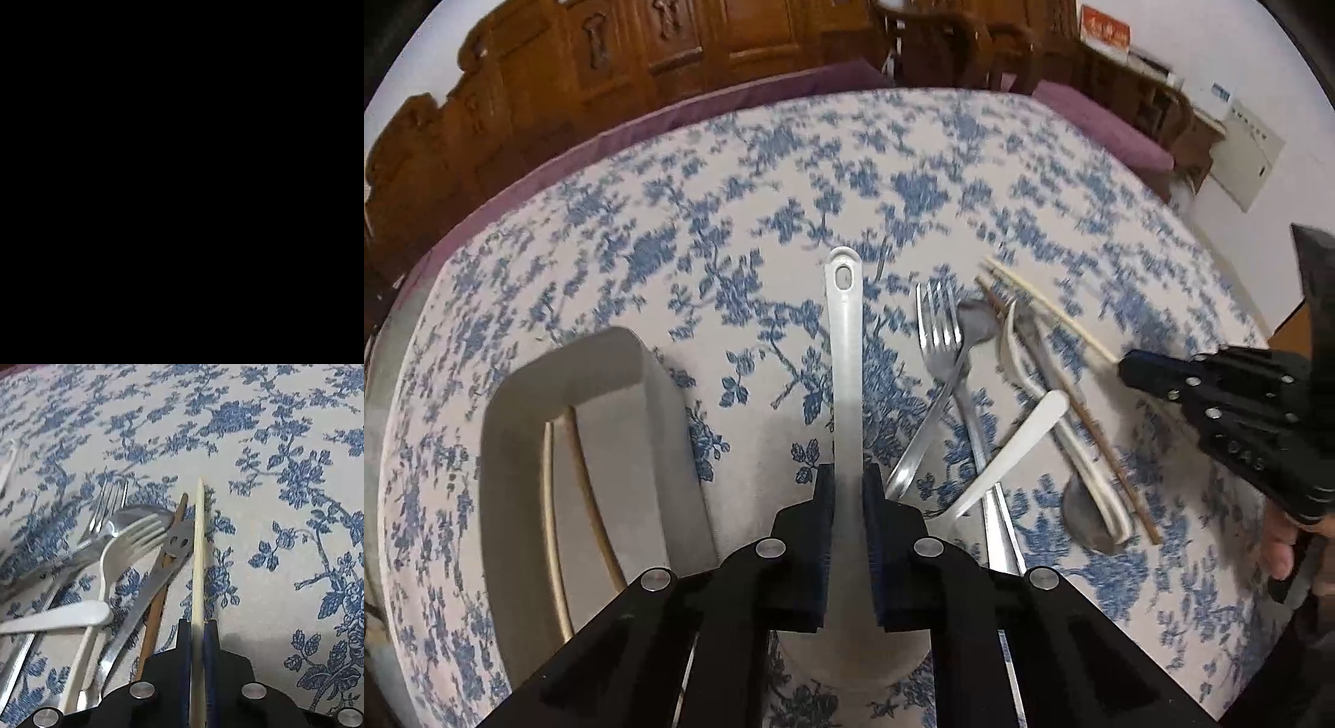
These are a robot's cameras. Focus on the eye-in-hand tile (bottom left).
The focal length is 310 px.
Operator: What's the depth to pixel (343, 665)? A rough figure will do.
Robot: Around 13 cm
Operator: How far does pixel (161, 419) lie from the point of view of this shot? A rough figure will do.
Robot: Around 29 cm
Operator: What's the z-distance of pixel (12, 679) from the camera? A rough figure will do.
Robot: Around 15 cm
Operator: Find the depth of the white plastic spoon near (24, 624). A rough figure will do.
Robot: Around 17 cm
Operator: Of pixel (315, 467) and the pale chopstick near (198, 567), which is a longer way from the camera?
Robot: Pixel (315, 467)
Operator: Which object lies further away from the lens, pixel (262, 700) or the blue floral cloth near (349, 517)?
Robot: The blue floral cloth near (349, 517)
